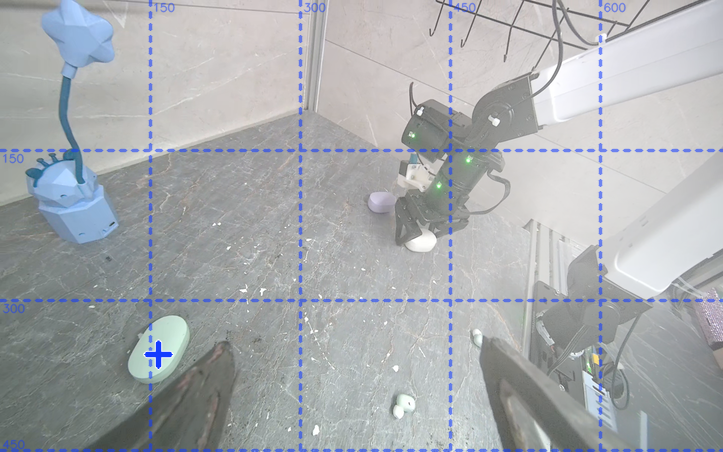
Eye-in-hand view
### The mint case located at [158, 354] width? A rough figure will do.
I'd put it at 5 cm.

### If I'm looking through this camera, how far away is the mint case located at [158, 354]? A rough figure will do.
26 cm.

